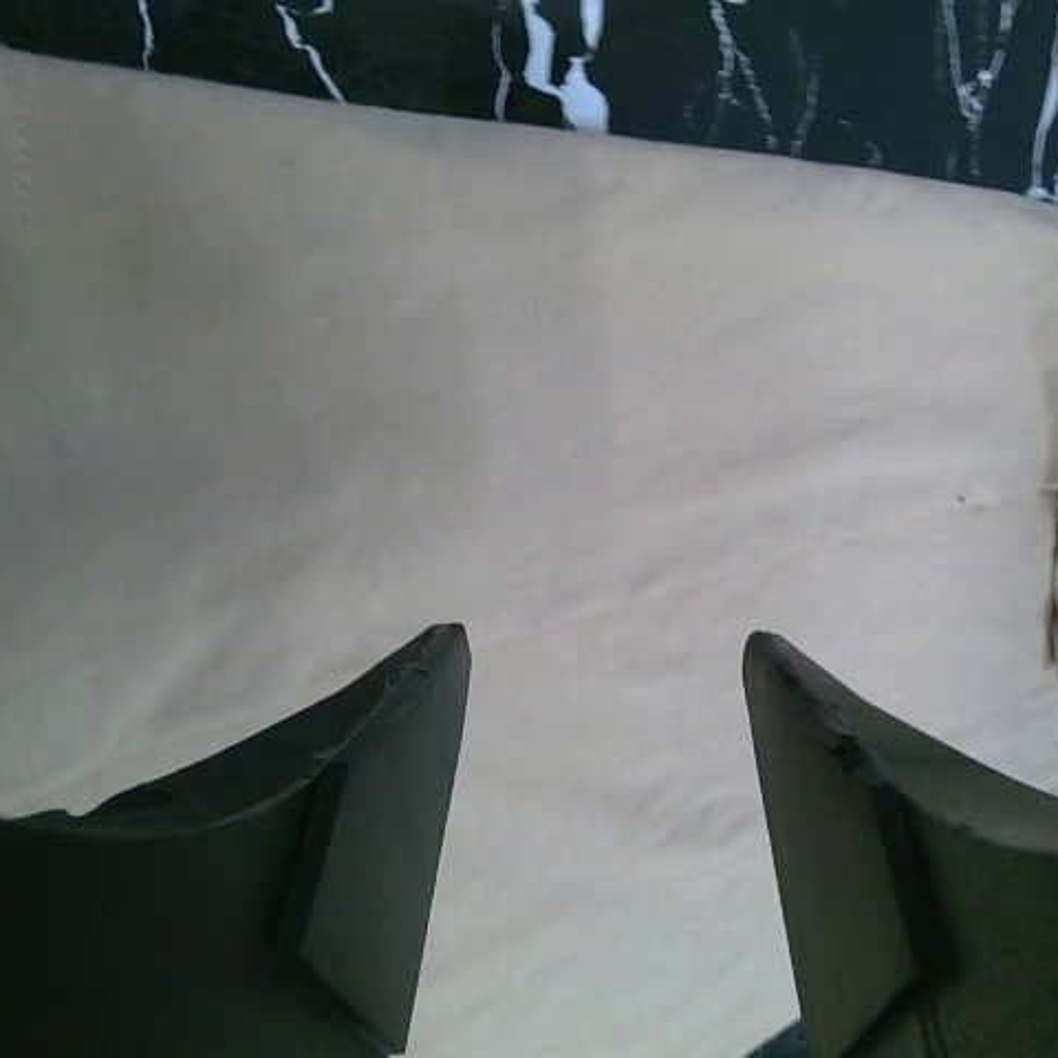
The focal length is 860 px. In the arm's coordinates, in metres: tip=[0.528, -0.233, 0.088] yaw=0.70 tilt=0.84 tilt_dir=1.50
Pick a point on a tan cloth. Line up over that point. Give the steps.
Tan cloth: pixel (292, 384)
Going straight down, the gripper lands at: (433, 551)
Offset right in the picture ~ -0.028 m
Offset up in the picture ~ 0.041 m
Picture right, in the arm's axes = (cos(yaw), sin(yaw)) = (cos(0.70), sin(0.70)) = (0.765, 0.644)
Picture up, in the arm's axes = (-sin(yaw), cos(yaw)) = (-0.644, 0.765)
Move = offset right * picture right + offset up * picture up = -0.028 * (0.765, 0.644) + 0.041 * (-0.644, 0.765) = (-0.048, 0.013) m
Target = tip + move = (0.528, -0.233) + (-0.048, 0.013) = (0.480, -0.220) m
Distance to move = sqrt((-0.048)**2 + 0.013**2) = 0.050 m
Lined up before moving (within 0.02 m)? 0.050 >= 0.02, so no
